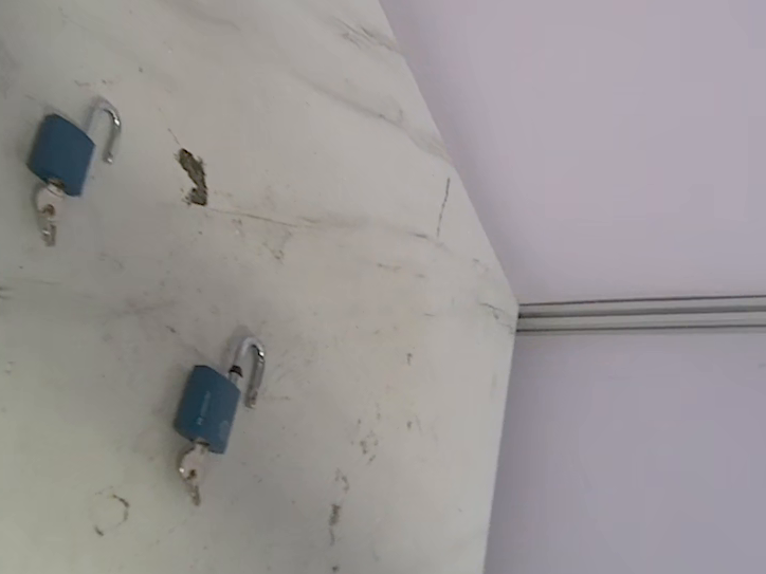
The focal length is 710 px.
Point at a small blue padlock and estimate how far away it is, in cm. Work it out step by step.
Pixel: (217, 396)
Endpoints: (177, 466), (253, 336)
Size in pixels = √((253 − 177)² + (466 − 336)²) = 151 px
Actual size ≈ 8.4 cm
Distance = focal length × actual size / size in pixels = 710 × 8.4 / 151 = 39.5 cm
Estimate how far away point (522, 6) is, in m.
0.61
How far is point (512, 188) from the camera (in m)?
0.80
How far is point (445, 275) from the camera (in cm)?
72.1
